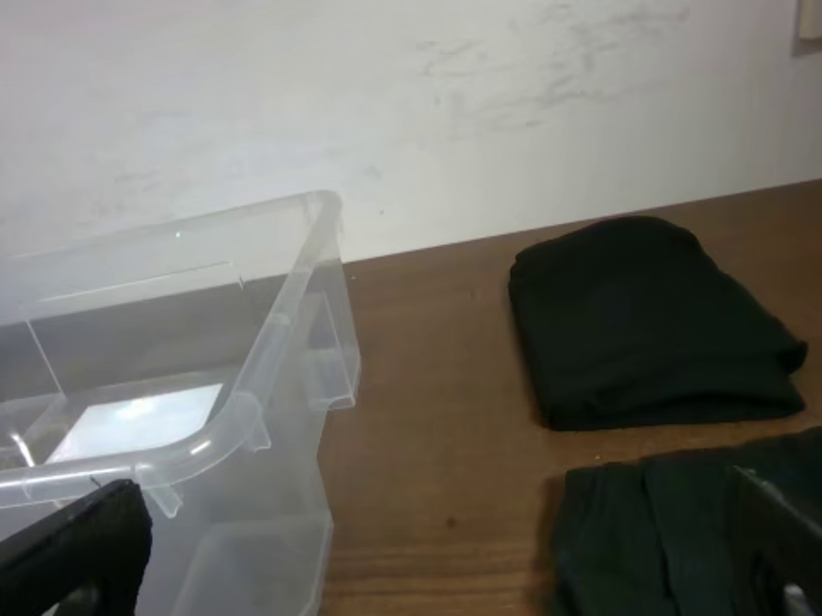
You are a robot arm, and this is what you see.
How far does the hand need to go straight ahead to be even with the black garment at (658, 348) (inches)? Answer: 9.0 inches
How much lateral travel brings the tool tip in line with the black garment at (658, 348) (inches)? Answer: 5.9 inches to the right
